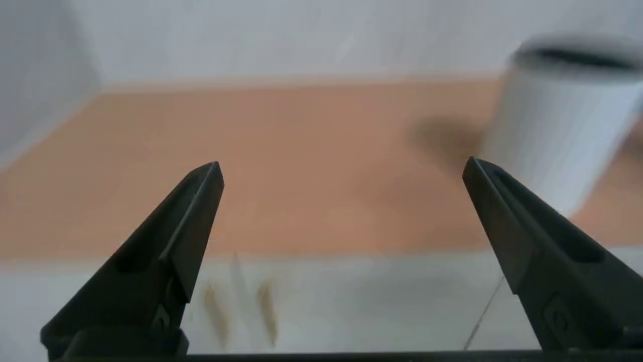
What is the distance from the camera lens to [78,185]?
52.3 cm

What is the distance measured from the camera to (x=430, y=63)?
878 millimetres

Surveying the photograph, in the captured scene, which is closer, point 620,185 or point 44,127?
point 620,185

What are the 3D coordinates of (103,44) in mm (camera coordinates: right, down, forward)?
(-546, -358, 817)

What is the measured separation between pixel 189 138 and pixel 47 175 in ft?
0.779

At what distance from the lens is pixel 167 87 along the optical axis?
86.1 centimetres

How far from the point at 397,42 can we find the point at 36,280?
872 mm

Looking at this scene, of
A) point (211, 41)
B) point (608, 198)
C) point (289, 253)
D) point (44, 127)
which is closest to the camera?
point (289, 253)

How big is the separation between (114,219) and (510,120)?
0.557m

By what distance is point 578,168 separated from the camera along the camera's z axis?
39.6cm

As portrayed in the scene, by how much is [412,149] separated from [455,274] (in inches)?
9.29

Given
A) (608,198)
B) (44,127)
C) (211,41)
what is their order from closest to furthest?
(608,198), (44,127), (211,41)

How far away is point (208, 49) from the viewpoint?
2.735 ft

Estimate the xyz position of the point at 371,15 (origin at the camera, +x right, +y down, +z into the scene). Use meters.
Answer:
(0.127, -0.420, 0.798)

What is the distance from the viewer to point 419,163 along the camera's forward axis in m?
0.566

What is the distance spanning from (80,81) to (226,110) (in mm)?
367

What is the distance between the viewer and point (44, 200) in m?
0.495

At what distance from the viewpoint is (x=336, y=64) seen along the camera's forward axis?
871 millimetres

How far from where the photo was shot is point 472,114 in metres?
0.727

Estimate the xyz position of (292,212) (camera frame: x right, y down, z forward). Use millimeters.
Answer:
(-38, 38, 465)

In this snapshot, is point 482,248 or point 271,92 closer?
point 482,248

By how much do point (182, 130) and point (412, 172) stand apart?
1.520 feet

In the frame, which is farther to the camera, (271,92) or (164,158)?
(271,92)
